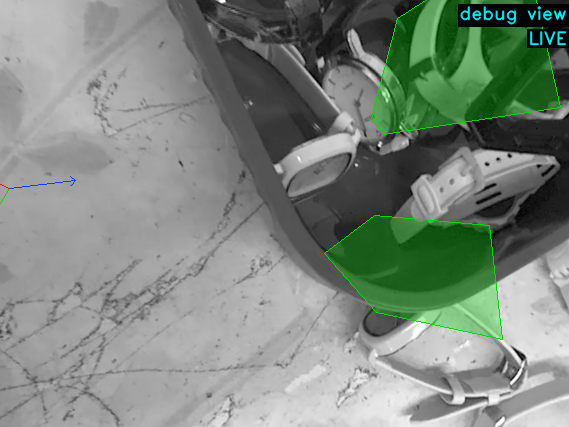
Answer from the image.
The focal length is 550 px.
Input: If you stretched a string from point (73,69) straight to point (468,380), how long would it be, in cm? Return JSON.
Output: {"estimate_cm": 20}
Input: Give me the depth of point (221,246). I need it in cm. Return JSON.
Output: {"estimate_cm": 23}
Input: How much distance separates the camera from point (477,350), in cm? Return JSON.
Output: {"estimate_cm": 24}
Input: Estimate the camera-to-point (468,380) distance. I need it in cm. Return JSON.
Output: {"estimate_cm": 23}
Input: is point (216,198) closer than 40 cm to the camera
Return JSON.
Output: {"estimate": true}
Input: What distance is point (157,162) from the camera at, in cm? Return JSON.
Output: {"estimate_cm": 24}
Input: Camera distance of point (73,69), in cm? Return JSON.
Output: {"estimate_cm": 24}
